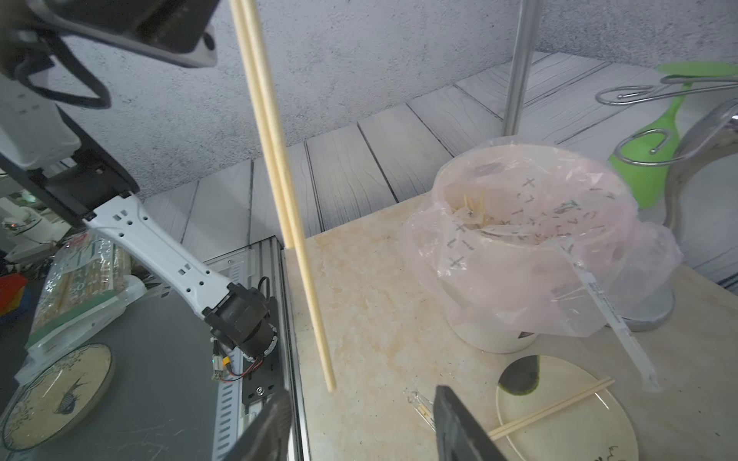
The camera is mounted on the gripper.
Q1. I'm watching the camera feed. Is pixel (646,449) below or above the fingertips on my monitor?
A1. below

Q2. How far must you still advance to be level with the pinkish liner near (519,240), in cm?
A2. 16.6 cm

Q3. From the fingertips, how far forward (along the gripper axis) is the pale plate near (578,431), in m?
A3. 0.133 m

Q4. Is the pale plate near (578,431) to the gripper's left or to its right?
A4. right

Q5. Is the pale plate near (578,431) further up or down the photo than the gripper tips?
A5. down

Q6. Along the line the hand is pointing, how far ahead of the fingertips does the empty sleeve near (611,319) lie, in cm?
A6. 8.7 cm

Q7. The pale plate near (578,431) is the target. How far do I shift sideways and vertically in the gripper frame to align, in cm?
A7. 26.9 cm to the right / 25.2 cm down

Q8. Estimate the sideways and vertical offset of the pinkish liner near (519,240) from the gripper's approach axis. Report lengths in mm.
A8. 149 mm to the right / 21 mm down

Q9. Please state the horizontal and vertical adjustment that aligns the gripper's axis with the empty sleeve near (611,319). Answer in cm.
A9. 18.1 cm to the right / 4.2 cm down

